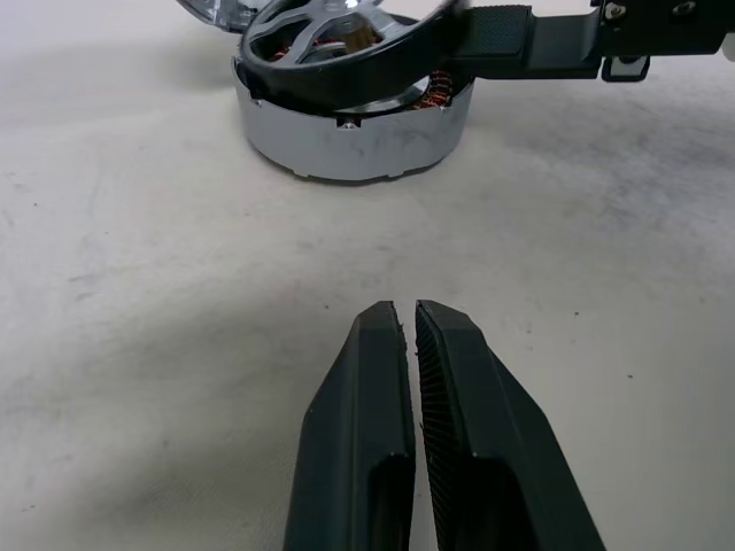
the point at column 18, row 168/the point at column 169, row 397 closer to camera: The point at column 169, row 397
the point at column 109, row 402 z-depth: 11.3 centimeters
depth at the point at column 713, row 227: 16.2 centimeters
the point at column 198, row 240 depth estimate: 14.9 centimeters
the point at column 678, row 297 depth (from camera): 14.0 centimeters
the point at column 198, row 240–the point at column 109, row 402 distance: 5.7 centimeters
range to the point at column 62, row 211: 15.5 centimeters
